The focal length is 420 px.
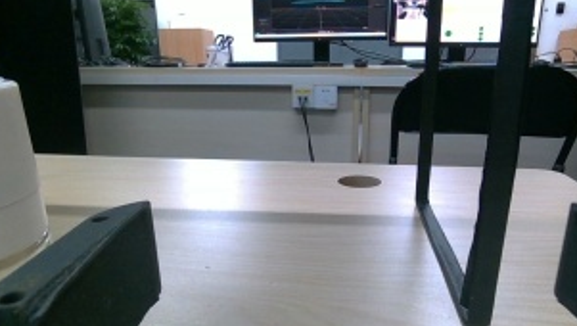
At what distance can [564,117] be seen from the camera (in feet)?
2.981

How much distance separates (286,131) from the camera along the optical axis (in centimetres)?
167.5

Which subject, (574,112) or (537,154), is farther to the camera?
(537,154)

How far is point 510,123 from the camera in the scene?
0.231m

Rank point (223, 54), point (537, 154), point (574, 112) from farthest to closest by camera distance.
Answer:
point (223, 54) > point (537, 154) > point (574, 112)

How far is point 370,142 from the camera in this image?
1624mm

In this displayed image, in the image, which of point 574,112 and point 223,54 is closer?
point 574,112

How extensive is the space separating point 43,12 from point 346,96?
3.445 ft

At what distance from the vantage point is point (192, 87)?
1701 millimetres

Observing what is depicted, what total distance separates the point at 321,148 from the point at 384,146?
248 millimetres

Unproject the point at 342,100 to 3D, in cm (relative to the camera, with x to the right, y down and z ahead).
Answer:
(20.7, -23.7, 160.7)

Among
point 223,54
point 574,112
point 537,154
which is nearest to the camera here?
point 574,112

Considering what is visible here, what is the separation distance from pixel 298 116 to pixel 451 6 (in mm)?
778

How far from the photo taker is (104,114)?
5.895ft

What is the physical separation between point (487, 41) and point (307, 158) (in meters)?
0.885

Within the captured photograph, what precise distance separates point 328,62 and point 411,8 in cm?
40.7

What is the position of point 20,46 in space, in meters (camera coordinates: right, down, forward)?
(-0.869, -0.375, 1.445)

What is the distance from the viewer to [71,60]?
4.839 ft

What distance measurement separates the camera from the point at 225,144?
173.8 centimetres

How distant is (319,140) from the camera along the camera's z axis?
1661 mm

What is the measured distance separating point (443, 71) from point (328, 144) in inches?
29.68

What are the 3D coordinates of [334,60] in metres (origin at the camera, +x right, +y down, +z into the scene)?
(0.223, -0.489, 2.023)

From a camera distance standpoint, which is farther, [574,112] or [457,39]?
[457,39]
